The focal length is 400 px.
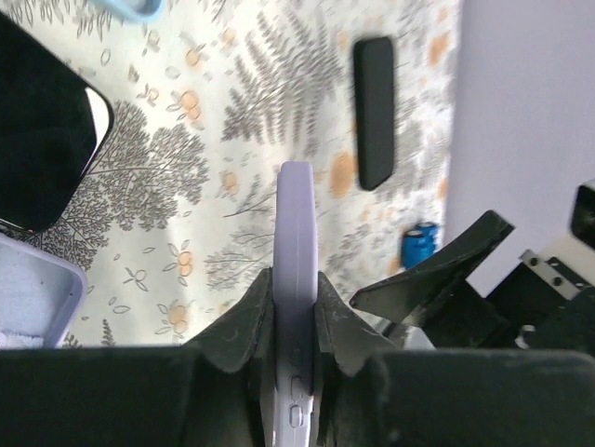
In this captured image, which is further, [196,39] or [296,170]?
[196,39]

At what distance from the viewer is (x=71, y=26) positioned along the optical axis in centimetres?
17.7

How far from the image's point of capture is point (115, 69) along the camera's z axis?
0.196 metres

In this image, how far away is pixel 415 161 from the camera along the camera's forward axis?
56.1 centimetres

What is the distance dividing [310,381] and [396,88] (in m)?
0.422

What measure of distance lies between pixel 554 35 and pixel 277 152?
52.0cm

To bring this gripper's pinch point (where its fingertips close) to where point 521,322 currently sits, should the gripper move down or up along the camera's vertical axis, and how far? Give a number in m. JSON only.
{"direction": "down", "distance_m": 0.044}

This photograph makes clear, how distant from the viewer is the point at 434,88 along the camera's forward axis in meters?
0.574

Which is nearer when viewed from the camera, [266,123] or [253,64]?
[253,64]

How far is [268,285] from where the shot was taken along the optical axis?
4.76 inches

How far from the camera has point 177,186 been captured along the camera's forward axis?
23.8 cm

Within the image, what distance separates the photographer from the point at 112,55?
0.634 feet

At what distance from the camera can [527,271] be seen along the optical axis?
0.265 meters

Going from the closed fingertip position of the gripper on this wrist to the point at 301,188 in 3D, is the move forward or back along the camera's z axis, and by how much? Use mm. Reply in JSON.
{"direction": "back", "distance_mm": 21}

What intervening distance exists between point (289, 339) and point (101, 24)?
0.563 ft

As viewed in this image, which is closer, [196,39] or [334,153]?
[196,39]

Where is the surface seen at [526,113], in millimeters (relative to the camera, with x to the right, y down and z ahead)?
(364, -175, 627)

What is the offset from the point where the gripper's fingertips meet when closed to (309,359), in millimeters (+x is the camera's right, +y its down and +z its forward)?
(4, 18, -38)

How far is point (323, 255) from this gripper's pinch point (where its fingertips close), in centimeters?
24.8

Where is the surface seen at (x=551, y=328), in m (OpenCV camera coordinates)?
(0.147, 0.060, 0.226)

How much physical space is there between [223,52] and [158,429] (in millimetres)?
251

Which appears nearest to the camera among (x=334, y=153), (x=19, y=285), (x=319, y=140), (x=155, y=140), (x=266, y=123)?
(x=19, y=285)

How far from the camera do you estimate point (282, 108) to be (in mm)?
304

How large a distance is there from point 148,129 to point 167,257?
0.247ft

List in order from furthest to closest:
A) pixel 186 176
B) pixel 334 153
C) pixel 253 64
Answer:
pixel 334 153, pixel 253 64, pixel 186 176

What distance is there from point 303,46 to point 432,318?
229mm

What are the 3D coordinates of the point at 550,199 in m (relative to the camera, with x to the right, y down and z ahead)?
(0.416, -0.039, 0.647)
